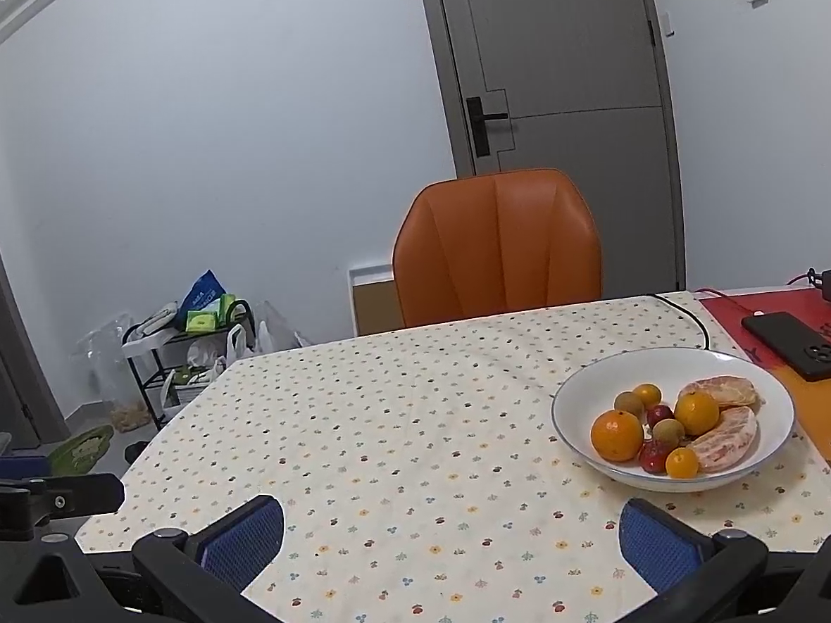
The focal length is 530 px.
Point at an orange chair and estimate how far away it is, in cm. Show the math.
Location: (498, 246)
Opposite edges: (391, 259), (596, 229)
Span in the image = sqrt((596 - 391)^2 + (259 - 229)^2) = 207 px
Physical span: about 46.7 cm
Distance = focal length * physical span / span in the image = 530 * 46.7 / 207 = 119.6 cm
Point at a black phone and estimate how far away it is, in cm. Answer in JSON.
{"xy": [797, 344], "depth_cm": 50.2}
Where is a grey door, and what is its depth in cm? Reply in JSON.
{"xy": [554, 52], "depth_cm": 171.2}
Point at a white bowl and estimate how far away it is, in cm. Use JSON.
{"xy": [772, 404], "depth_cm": 38.5}
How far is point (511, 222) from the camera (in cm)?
118.8
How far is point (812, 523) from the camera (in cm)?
29.2
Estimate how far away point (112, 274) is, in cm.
220.1
